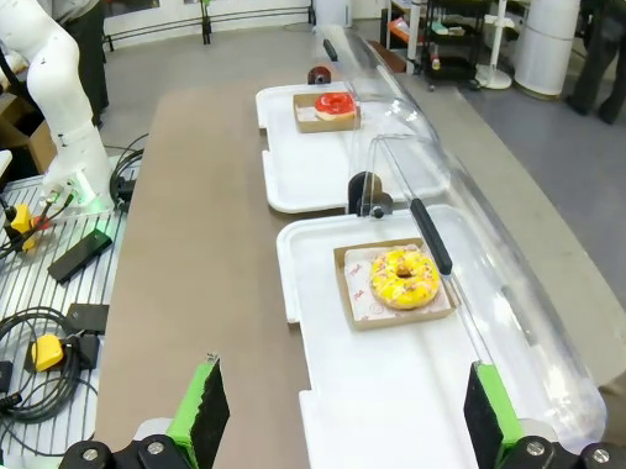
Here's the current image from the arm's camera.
The distance separating the surface at <137, 66> and the surface at <164, 36> is roughly 0.65 m.
From the look of it, the surface at <480, 127> is 2.61 m from the camera.
The segment joining the surface at <608, 306> and the surface at <59, 175> has a length of 2.03 m.
A string stretched from the surface at <212, 151> to the surface at <452, 41> would measure 2.63 m.
